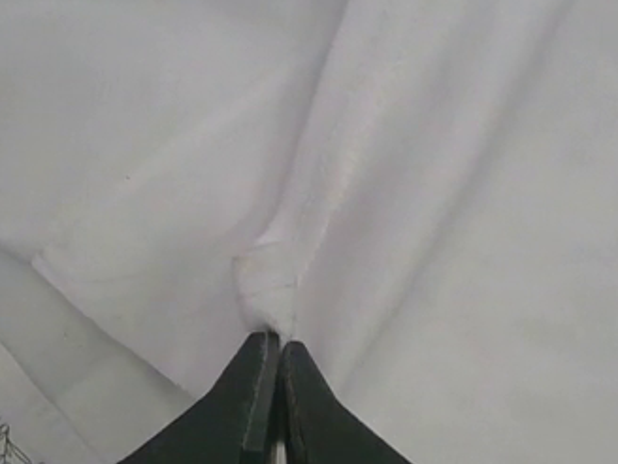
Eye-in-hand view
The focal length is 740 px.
Query: Please report the distance between the fingertips and the white cloth at (492, 100).
Result: 9.2 centimetres
